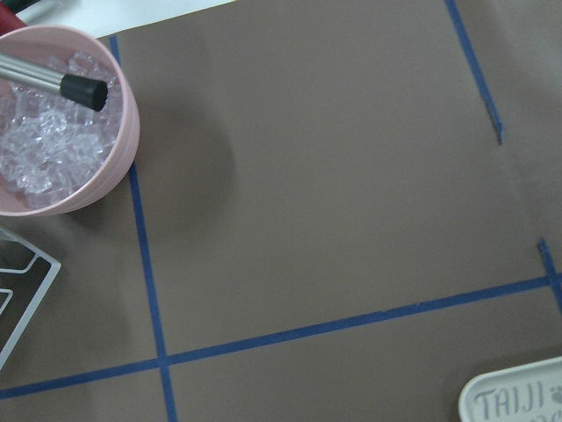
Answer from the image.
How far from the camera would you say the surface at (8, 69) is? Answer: 360 millimetres
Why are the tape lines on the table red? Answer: They're blue, not red.
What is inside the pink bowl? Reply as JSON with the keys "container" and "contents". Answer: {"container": "pink bowl", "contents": "clear, ice-like pieces"}
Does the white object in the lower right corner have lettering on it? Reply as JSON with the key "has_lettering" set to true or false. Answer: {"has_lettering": true}
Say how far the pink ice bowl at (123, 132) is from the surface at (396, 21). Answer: 315 millimetres
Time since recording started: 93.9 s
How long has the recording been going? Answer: The recording has been going for 93.9 seconds.
